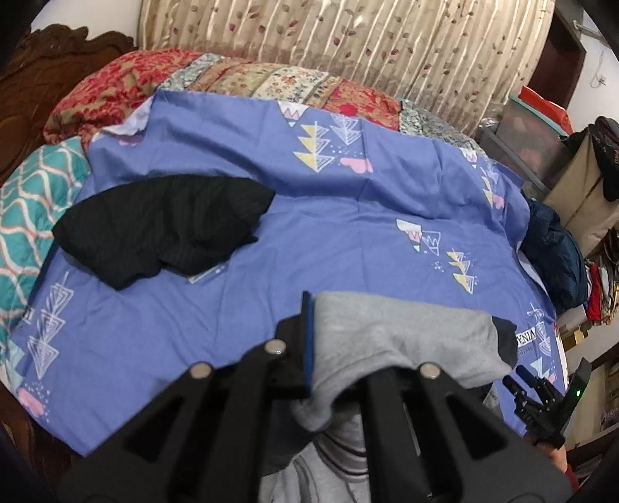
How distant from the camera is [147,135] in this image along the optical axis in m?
0.44

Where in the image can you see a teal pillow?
(27, 216)

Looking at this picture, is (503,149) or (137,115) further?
(503,149)

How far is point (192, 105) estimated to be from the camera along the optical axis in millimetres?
460

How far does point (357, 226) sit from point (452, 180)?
352 millimetres

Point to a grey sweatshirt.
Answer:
(406, 341)

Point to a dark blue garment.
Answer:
(557,255)

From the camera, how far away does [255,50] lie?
0.82 m

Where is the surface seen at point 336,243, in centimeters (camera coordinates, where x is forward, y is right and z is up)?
(46.0, 4.6, 0.8)

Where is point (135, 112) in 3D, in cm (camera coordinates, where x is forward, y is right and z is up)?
(41.6, -45.9, 35.0)

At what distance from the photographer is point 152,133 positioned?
0.44 metres

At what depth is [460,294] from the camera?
45.0 centimetres

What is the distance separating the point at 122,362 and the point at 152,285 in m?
0.13

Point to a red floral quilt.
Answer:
(128, 81)

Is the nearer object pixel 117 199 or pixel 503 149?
pixel 117 199

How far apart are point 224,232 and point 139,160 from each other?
0.32m

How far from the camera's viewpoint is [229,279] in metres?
0.35

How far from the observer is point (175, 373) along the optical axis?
0.24 metres

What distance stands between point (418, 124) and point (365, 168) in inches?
13.20

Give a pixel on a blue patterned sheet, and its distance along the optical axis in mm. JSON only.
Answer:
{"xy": [348, 231], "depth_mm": 488}

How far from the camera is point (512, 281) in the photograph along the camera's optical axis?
0.51 metres

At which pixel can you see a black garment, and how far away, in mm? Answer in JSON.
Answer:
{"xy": [162, 224], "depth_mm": 355}

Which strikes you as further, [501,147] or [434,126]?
[501,147]
